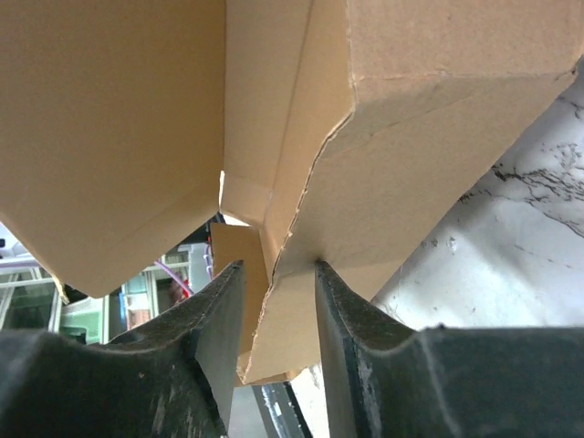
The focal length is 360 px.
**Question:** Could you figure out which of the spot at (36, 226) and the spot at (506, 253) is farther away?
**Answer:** The spot at (36, 226)

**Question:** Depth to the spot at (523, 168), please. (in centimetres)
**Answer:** 13.4cm

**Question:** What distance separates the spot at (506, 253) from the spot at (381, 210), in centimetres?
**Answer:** 6.1cm

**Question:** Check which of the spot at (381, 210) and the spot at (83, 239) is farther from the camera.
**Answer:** The spot at (83, 239)

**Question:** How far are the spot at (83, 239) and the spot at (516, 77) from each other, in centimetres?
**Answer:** 28.3cm

